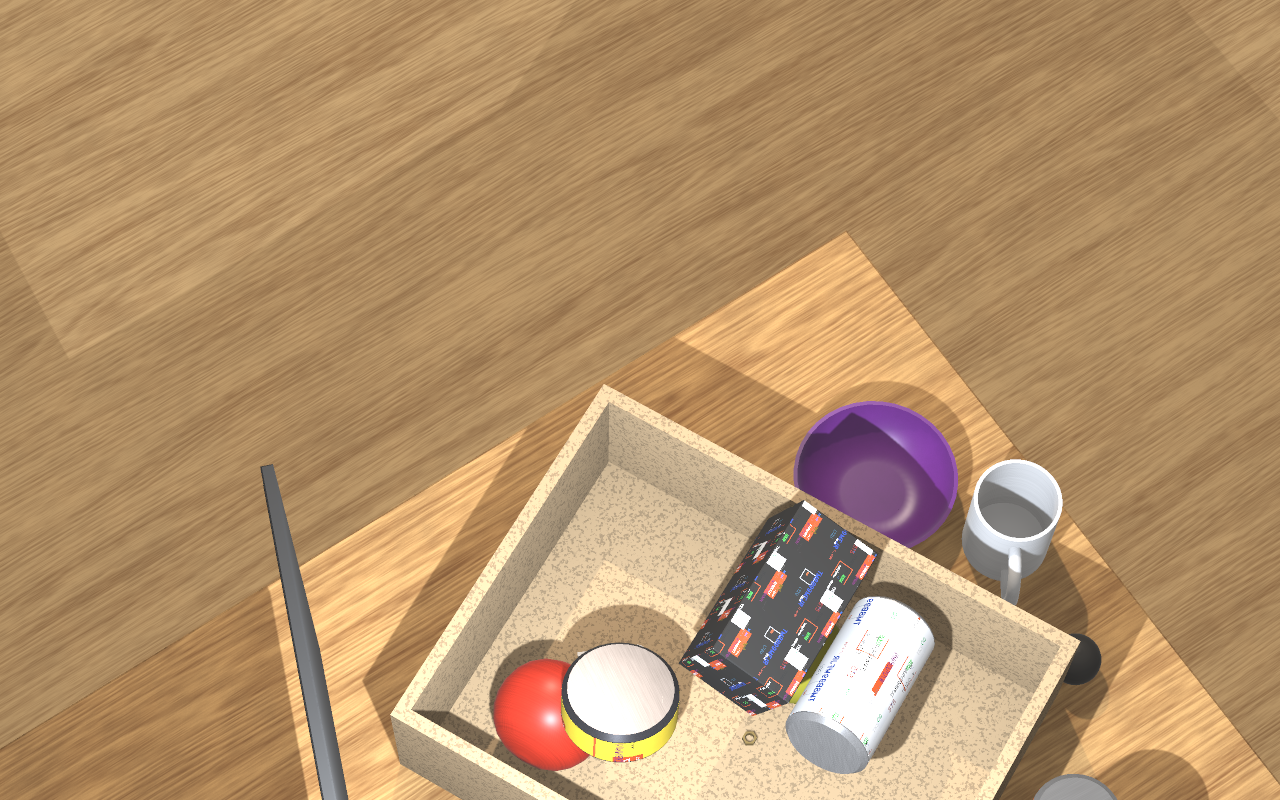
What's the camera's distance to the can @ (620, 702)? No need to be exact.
7 feet
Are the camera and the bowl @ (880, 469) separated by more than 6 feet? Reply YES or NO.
YES
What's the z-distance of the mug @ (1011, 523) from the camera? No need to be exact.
8 feet
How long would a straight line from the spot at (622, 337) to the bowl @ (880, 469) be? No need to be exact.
4 feet
